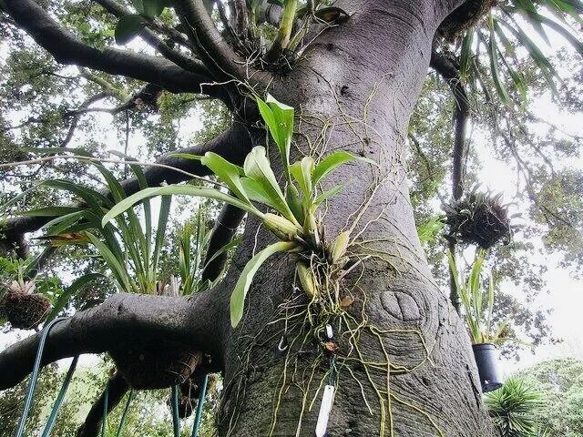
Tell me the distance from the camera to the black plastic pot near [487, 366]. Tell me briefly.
2.22 metres, roughly.
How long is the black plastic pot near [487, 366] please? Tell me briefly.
around 0.15 metres
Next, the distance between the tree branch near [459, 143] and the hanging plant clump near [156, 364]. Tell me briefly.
approx 2.00 metres
